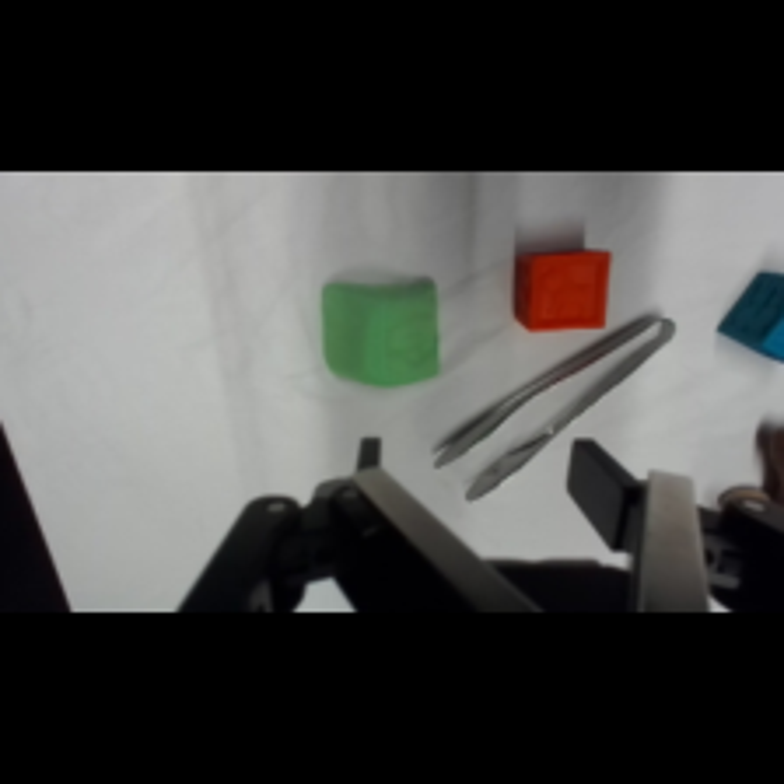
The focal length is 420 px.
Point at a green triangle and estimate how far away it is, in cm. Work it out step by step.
Location: (379, 330)
Edge pixels: (323, 332), (435, 332)
Size in pixels = 435 - 323 = 112 px
Actual size ≈ 9.4 cm
Depth = focal length × actual size / size in pixels = 420 × 9.4 / 112 = 35.2 cm
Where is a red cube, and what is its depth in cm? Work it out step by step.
Location: (561, 288)
Edge pixels: (563, 253), (563, 330)
Size in pixels = 330 - 253 = 77 px
Actual size ≈ 5.5 cm
Depth = focal length × actual size / size in pixels = 420 × 5.5 / 77 = 30.0 cm
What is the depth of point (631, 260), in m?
0.347
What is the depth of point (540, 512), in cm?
42.8
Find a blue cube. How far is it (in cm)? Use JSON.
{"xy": [761, 316], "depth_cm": 32.9}
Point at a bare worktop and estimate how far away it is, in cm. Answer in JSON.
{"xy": [159, 351], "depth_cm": 38.9}
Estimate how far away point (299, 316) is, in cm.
37.2
